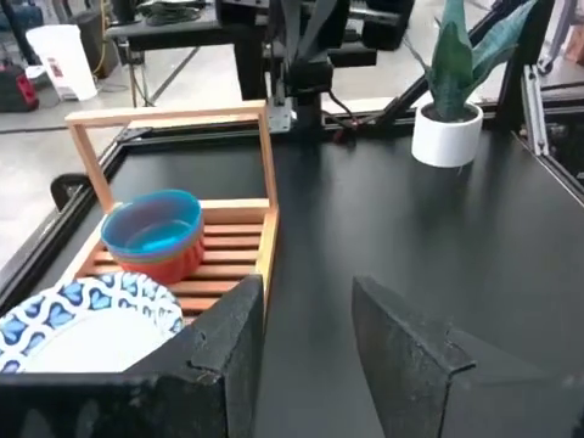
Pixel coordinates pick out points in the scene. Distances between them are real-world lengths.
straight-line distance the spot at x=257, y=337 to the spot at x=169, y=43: 1.137 meters
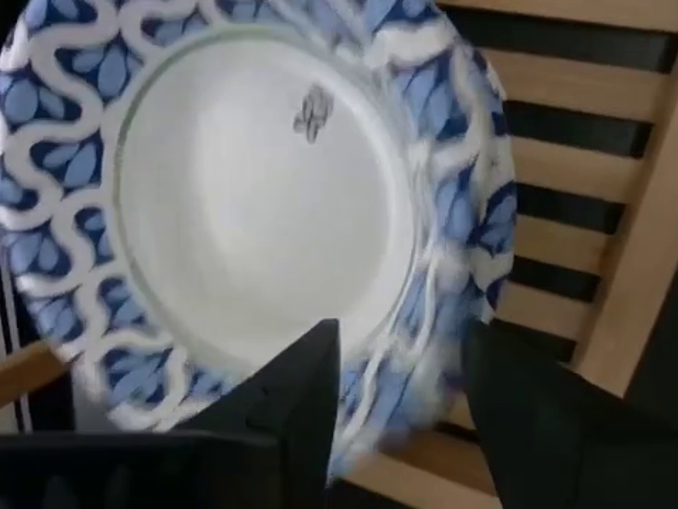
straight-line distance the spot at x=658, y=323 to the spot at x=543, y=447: 0.137 meters
